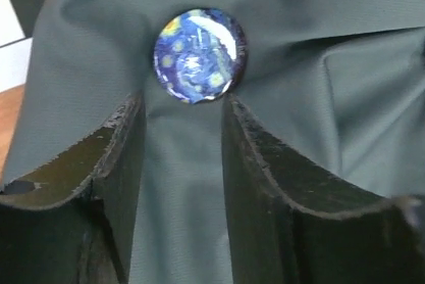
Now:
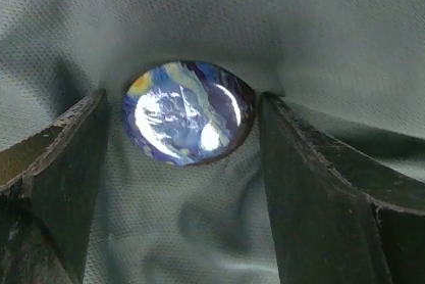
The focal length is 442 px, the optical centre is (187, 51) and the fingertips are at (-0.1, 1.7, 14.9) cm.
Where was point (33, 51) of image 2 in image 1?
[93, 6]
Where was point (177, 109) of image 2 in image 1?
[195, 49]
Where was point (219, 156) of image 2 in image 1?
[223, 92]
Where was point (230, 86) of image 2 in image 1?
[233, 28]
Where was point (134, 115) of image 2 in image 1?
[163, 54]
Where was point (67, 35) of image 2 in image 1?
out of view
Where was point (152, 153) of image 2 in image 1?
[174, 90]
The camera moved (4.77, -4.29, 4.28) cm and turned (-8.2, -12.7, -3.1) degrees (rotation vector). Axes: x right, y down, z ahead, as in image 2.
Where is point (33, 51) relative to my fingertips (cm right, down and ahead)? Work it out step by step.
Match in image 1: (93, 6)
Lens distortion: small
Without the rotation = (93, 6) rotated by (8.2, 12.7, 3.1) degrees = (196, -60)
Disparity in x = 196 - 33 = 163 px
Pixels from centre = 196 - 187 = 9 px
Depth = (focal length · move right - pixels from centre · move ahead) / disparity = (442 · 4.77 - 9 · 4.28) / 163 = (2108.34 - 38.52) / 163 = 2069.82 / 163 = 12.7 cm
Right of the camera = (x - centre x) · depth / focal length = (33 - 187) · 12.7 / 442 = -4.4 cm
Down from the camera = (y - centre y) · depth / focal length = (51 - 51) · 12.7 / 442 = 0.0 cm
Offset = (right, down, depth) - fingertips = (-4.4, 0.0, 12.7) - (-0.1, 1.7, 14.9) = (-4.3, -1.7, -2.2) cm
Is that point where the fingertips would close? no
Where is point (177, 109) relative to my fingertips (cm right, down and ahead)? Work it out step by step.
Match in image 1: (195, 49)
Lens distortion: small
Without the rotation = (195, 49) rotated by (8.2, 12.7, 3.1) degrees = (298, -13)
Disparity in y = -13 - 109 = -122 px
Pixels from centre = -13 - 51 = -64 px
Depth = (focal length · move down - pixels from centre · move ahead) / disparity = (442 · (-4.29) - (-64) · 4.28) / (-122) = (-1896.18 - (-273.92)) / (-122) = -1622.26 / (-122) = 13.3 cm
Right of the camera = (x - centre x) · depth / focal length = (177 - 187) · 13.3 / 442 = -0.3 cm
Down from the camera = (y - centre y) · depth / focal length = (109 - 51) · 13.3 / 442 = 1.7 cm
Offset = (right, down, depth) - fingertips = (-0.3, 1.7, 13.3) - (-0.1, 1.7, 14.9) = (-0.2, 0.0, -1.6) cm
Is that point where the fingertips would close? maybe
